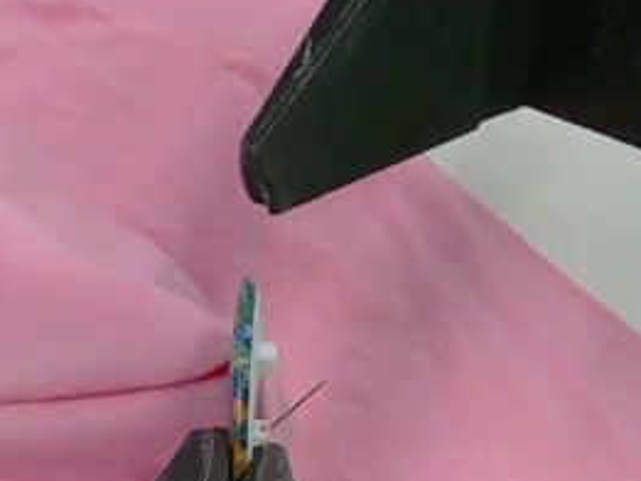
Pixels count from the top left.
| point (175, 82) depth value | 40 cm. |
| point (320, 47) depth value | 18 cm. |
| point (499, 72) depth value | 21 cm. |
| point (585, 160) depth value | 56 cm. |
